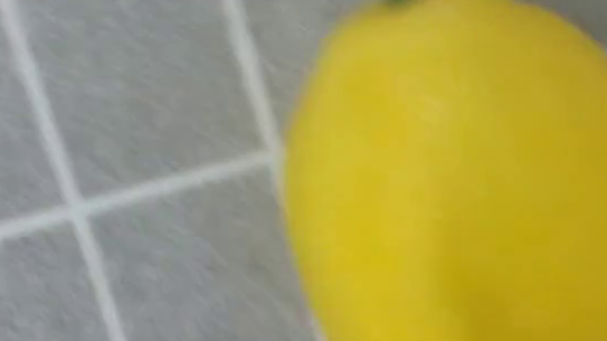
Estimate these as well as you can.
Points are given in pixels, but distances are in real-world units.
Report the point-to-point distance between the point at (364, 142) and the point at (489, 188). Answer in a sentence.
Between the point at (364, 142) and the point at (489, 188), the distance is 2 cm.
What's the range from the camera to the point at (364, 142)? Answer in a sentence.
From where the picture was taken, the point at (364, 142) is about 15 cm away.
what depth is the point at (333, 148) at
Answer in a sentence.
The point at (333, 148) appears at a camera distance of 15 cm.
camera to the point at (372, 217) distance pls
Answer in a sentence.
Measured from the camera, the point at (372, 217) is 15 cm away.
